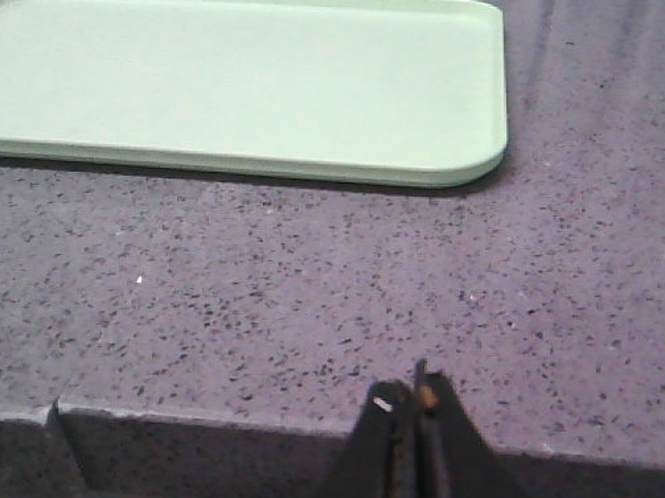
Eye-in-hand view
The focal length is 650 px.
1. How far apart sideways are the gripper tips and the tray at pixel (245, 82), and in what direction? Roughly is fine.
left: 9 cm
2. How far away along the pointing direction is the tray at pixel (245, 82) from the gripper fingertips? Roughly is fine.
28 cm
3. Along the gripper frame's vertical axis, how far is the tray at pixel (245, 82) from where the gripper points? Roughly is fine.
up: 3 cm
